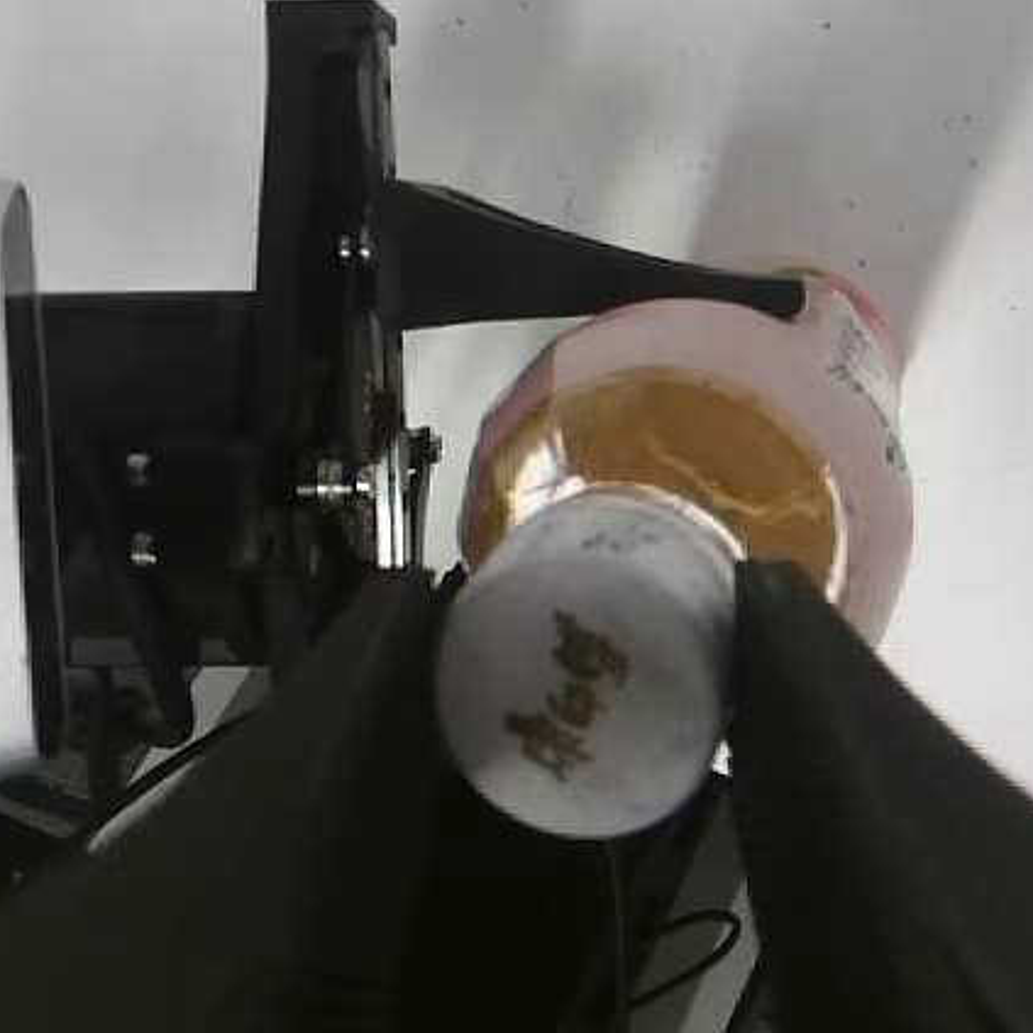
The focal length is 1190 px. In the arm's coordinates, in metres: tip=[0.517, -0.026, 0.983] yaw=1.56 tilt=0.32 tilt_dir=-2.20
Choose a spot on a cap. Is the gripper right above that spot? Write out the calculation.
Cap: at (582, 653)
Spot straight below the gripper: (590, 652)
Offset right in the picture ~ 0.002 m
Offset up in the picture ~ 0.005 m
Picture right, in the arm's axes = (cos(yaw), sin(yaw)) = (cos(1.56), sin(1.56)) = (0.011, 1.000)
Picture up, in the arm's axes = (-sin(yaw), cos(yaw)) = (-1.000, 0.011)
Move = offset right * picture right + offset up * picture up = 0.002 * (0.011, 1.000) + 0.005 * (-1.000, 0.011) = (-0.005, 0.002) m
New position = tip + move = (0.517, -0.026) + (-0.005, 0.002) = (0.512, -0.024) m
Distance to move = sqrt((-0.005)**2 + 0.002**2) = 0.005 m
Lined up (within 0.02 m)? 0.005 < 0.02, so yes
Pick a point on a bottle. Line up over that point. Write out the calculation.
Bottle: at (680, 440)
Spot straight below the gripper: (590, 652)
Offset right in the picture ~ 0.003 m
Offset up in the picture ~ 0.013 m
Picture right, in the arm's axes = (cos(yaw), sin(yaw)) = (cos(1.56), sin(1.56)) = (0.011, 1.000)
Picture up, in the arm's axes = (-sin(yaw), cos(yaw)) = (-1.000, 0.011)
Move = offset right * picture right + offset up * picture up = 0.003 * (0.011, 1.000) + 0.013 * (-1.000, 0.011) = (-0.013, 0.003) m
New position = tip + move = (0.517, -0.026) + (-0.013, 0.003) = (0.504, -0.023) m
Distance to move = sqrt((-0.013)**2 + 0.003**2) = 0.013 m
Lined up before moving (within 0.02 m)? 0.013 < 0.02, so yes
